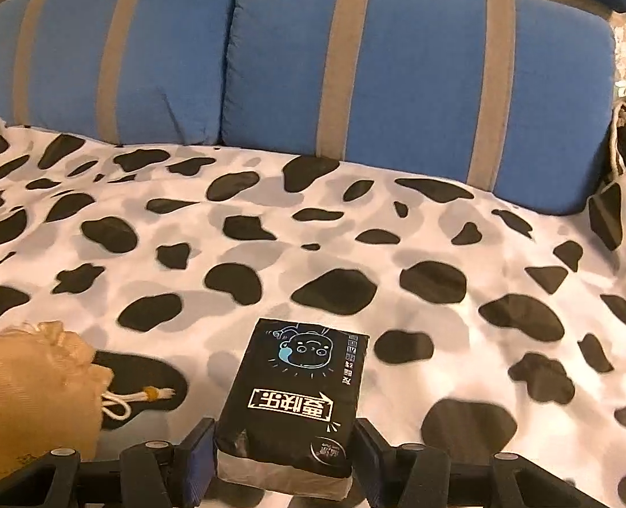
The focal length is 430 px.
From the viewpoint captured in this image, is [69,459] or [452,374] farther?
[452,374]

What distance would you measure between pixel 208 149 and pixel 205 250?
263mm

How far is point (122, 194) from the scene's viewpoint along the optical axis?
517 millimetres

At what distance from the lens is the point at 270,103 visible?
621 mm

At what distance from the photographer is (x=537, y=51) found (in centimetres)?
49.6

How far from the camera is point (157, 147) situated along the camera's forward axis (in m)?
0.671

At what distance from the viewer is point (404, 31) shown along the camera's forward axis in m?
0.537

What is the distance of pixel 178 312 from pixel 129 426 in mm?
126

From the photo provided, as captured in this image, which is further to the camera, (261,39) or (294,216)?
(261,39)

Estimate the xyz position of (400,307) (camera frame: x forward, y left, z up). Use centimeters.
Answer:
(37.5, -7.8, -4.6)

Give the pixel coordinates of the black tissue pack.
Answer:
[297, 398]

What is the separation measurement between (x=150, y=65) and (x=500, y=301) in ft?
2.024

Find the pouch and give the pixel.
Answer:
(28, 392)

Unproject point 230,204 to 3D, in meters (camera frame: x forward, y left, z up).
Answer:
(0.541, 0.104, 0.064)

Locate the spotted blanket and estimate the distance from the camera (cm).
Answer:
(349,226), 51.4 cm

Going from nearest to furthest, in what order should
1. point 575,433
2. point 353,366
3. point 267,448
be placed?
1. point 267,448
2. point 353,366
3. point 575,433

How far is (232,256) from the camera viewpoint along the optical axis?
45.1 cm

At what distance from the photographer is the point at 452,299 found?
39.9cm

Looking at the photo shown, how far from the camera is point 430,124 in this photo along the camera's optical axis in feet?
1.863

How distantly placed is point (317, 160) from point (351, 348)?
506 millimetres
